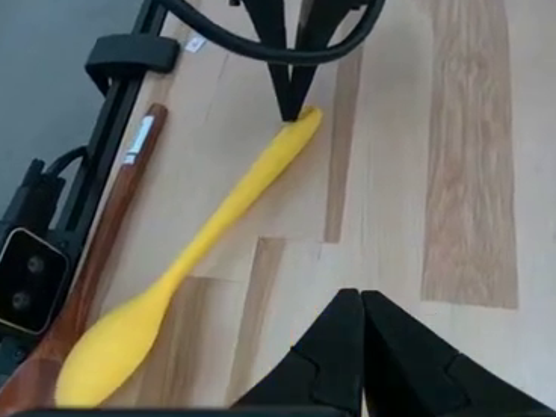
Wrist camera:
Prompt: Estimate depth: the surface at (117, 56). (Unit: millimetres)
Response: It's about 335 millimetres away.

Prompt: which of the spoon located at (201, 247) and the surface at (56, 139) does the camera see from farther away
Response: The surface at (56, 139), I'd say.

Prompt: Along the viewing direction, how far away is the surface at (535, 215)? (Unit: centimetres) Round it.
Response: 25 centimetres, roughly.

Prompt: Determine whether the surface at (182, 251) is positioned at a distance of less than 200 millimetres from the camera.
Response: no

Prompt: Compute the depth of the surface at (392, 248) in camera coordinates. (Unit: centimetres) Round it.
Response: About 25 centimetres.

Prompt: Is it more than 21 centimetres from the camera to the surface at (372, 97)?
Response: yes

